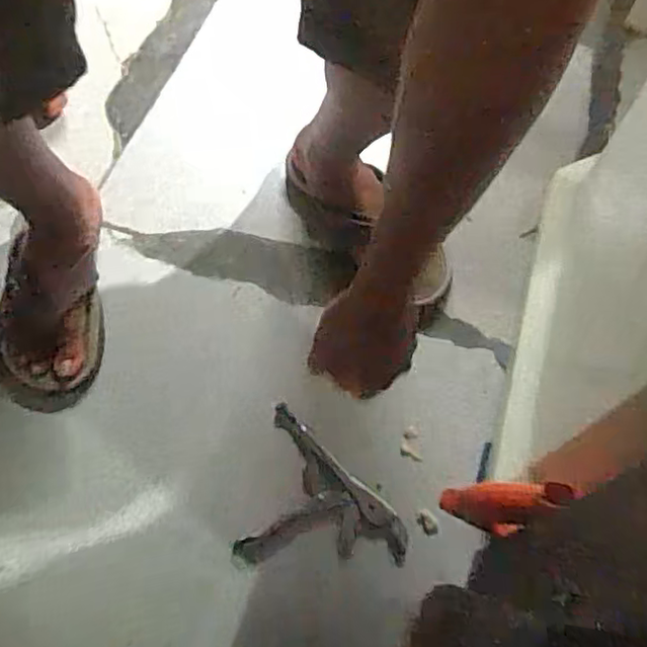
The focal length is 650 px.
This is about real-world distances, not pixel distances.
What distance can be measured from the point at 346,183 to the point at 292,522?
1.192 feet

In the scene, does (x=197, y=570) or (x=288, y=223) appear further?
(x=288, y=223)

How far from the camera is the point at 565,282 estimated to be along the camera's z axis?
27.51 inches

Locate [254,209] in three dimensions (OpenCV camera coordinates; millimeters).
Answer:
(-86, -143, 803)

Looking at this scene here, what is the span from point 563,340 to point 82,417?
1.674 ft

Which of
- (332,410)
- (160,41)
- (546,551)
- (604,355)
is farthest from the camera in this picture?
(160,41)

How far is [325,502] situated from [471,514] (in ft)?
0.502

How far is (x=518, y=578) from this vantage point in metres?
0.505

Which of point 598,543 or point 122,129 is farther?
point 122,129

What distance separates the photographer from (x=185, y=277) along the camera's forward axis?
762 millimetres

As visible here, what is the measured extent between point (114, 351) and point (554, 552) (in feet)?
1.621

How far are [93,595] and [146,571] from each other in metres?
0.052

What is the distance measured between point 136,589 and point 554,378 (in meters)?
0.450

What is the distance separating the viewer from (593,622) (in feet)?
1.418

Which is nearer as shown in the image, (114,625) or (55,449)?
(114,625)

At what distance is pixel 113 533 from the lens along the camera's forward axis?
0.650 m

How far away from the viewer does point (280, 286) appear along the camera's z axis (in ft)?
2.547

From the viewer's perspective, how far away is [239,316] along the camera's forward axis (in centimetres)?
74.4

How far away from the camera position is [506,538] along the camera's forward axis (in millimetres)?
527

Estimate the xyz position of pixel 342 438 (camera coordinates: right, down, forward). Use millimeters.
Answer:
(20, 122, 687)

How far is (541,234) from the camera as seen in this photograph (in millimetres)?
777

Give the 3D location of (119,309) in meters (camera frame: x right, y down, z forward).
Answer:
(-0.237, -0.017, 0.746)

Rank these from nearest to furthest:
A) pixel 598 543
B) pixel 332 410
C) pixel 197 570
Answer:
pixel 598 543 < pixel 197 570 < pixel 332 410
